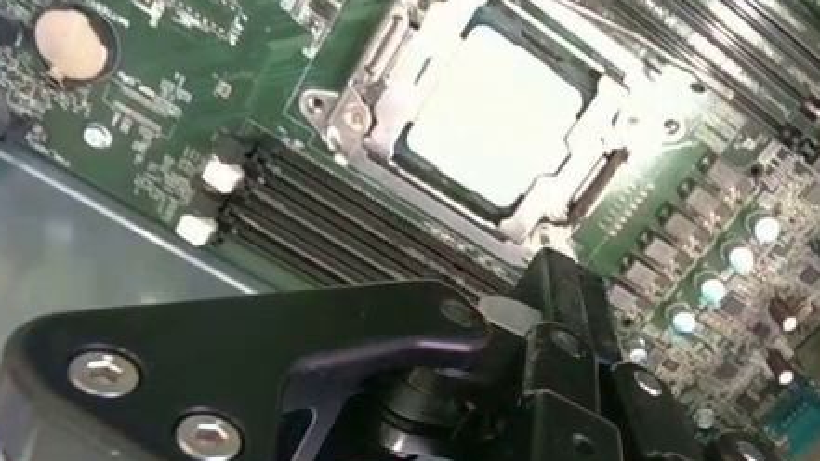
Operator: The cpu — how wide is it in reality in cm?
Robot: 4.3cm
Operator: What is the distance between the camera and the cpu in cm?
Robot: 22.2cm
